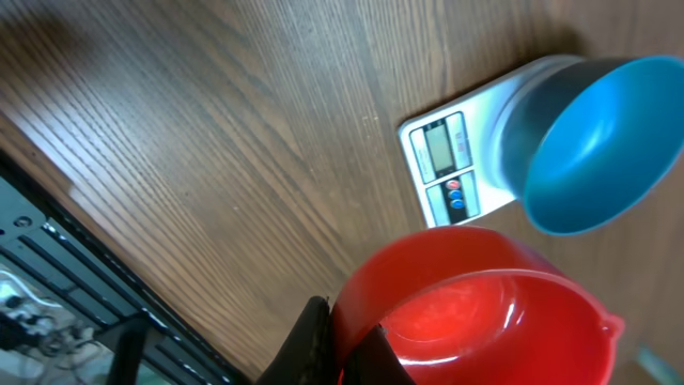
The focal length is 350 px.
> How much distance separates the camera from the spot at pixel (591, 149)? Measure in cm. Format: JSON
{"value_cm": 36.3}
> Along the viewing direction, how far away is the spot at pixel (283, 102)? Measure in cm. Format: JSON
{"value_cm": 30.1}
> Which is the far one, the spot at pixel (247, 343) or the spot at pixel (330, 145)? Format: JSON
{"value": "spot at pixel (247, 343)"}
> How far away does the spot at pixel (477, 171) sit from the point where this was shot? Measure in cm. Format: JSON
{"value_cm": 37.2}
